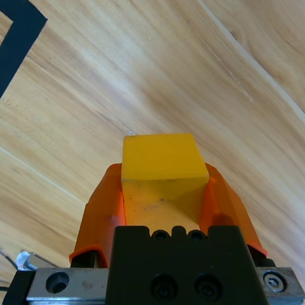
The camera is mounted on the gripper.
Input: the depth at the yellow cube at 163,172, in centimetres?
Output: 12.1 cm.
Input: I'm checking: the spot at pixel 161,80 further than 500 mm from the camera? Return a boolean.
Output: False
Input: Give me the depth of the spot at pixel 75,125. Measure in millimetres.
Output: 233 mm.
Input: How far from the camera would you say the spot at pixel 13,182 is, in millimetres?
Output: 266 mm.
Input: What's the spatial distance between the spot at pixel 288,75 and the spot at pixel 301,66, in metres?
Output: 0.011 m.
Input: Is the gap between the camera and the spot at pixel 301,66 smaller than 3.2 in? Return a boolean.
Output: False
